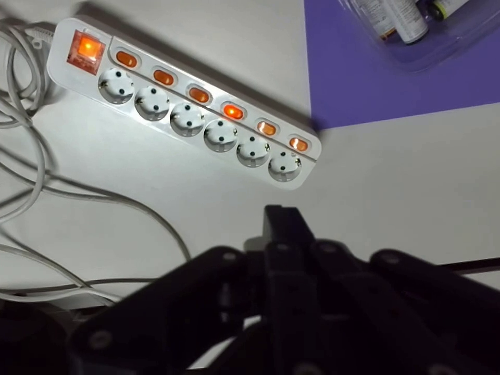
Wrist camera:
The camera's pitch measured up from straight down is 28 degrees.
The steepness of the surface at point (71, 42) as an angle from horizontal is 4 degrees.
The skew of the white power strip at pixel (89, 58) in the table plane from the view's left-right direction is 29 degrees.
